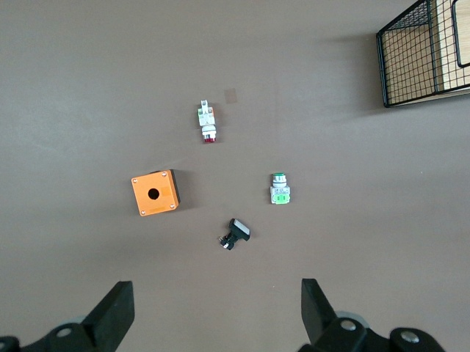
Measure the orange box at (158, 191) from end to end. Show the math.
Actual span ≈ 7.8 cm
Edges: (136, 197), (176, 188)
Span in the image = √((176 - 136)² + (197 - 188)²) = 41 px
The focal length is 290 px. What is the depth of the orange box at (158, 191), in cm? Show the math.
Depth = focal length × actual span / span in the image = 290 × 7.8 / 41 = 55.2 cm
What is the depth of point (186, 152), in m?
0.604
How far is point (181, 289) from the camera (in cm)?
63.7
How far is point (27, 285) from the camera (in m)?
0.620
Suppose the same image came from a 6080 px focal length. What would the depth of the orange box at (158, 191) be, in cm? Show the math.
Depth = focal length × actual span / span in the image = 6080 × 7.8 / 41 = 1156.7 cm
